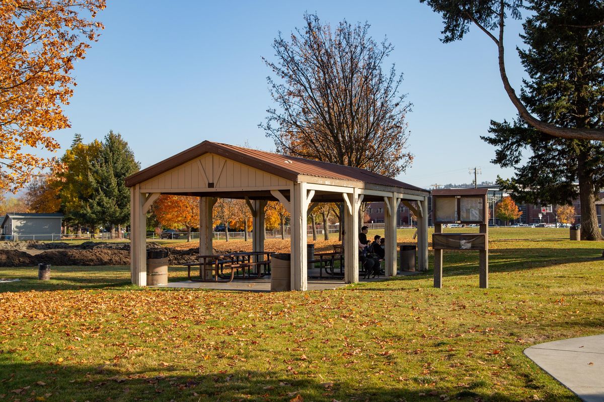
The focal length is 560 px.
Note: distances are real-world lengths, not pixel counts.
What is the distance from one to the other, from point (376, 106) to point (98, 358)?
2465 centimetres

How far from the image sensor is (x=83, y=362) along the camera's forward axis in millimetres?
7184

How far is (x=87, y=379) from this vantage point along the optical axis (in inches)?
254

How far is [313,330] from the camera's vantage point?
8914 millimetres

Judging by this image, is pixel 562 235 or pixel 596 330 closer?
pixel 596 330

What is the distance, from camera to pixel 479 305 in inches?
433

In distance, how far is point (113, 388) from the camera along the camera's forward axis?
20.0 feet

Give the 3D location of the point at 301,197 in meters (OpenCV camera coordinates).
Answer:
(-0.01, -0.08, 13.91)

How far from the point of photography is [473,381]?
594cm

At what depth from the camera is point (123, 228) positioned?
74.8 metres

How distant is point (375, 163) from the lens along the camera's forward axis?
3064 centimetres

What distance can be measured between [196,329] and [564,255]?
731 inches

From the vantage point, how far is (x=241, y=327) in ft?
30.3

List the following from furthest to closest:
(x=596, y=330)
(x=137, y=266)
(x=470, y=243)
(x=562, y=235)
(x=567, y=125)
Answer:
(x=562, y=235) → (x=567, y=125) → (x=137, y=266) → (x=470, y=243) → (x=596, y=330)

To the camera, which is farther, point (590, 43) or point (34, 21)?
point (590, 43)

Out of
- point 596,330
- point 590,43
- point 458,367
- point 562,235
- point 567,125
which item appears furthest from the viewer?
point 562,235

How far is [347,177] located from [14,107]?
890 centimetres

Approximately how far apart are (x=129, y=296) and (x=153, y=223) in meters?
46.1

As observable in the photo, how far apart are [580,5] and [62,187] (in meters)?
57.2

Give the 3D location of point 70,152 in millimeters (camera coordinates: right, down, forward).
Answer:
(-25904, -5428, 62656)

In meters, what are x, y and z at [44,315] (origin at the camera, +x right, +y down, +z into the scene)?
(-4.89, 2.17, 10.65)

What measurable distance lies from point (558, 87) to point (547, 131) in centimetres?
1671
